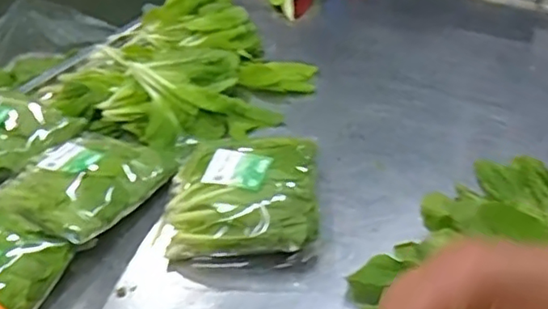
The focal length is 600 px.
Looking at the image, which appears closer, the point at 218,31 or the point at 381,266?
the point at 381,266

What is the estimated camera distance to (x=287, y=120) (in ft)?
3.188

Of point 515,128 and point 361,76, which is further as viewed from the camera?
point 361,76

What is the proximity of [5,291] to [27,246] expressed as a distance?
2.49 inches

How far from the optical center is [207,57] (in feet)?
3.467

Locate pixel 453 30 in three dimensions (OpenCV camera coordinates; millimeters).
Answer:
(341, -237, 1171)

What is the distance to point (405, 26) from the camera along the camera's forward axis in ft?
3.957

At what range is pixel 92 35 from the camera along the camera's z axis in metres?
1.807

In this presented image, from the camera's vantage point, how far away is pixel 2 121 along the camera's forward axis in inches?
36.16

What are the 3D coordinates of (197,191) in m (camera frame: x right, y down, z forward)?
(-0.099, 0.048, 0.778)

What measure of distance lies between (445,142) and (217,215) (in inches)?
14.84

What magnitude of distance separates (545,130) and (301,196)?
407 millimetres

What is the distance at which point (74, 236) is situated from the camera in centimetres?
72.0

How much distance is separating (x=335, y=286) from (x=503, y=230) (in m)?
0.204

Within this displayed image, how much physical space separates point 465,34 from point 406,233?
1.774 feet

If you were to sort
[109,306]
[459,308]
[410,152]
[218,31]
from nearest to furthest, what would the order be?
[459,308], [109,306], [410,152], [218,31]

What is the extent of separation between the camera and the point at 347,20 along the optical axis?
126.9cm

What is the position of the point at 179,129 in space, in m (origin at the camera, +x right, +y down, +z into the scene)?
(-0.146, -0.038, 0.920)

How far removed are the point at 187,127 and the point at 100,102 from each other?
165 millimetres

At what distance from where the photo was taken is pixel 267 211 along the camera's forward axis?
733mm

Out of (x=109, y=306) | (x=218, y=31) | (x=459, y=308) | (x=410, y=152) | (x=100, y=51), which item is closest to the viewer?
(x=459, y=308)

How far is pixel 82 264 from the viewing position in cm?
76.1

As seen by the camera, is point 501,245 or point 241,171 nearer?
point 501,245
